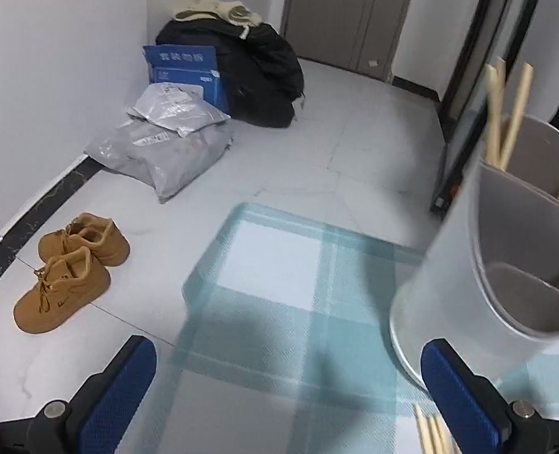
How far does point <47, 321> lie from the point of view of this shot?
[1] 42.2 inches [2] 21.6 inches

2

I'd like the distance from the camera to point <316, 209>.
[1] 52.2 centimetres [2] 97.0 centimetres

2

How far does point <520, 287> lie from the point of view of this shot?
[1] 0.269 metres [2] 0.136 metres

2

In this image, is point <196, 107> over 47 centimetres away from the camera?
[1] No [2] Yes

2

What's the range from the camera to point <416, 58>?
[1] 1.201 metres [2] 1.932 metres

2

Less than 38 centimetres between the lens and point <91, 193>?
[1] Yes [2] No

2

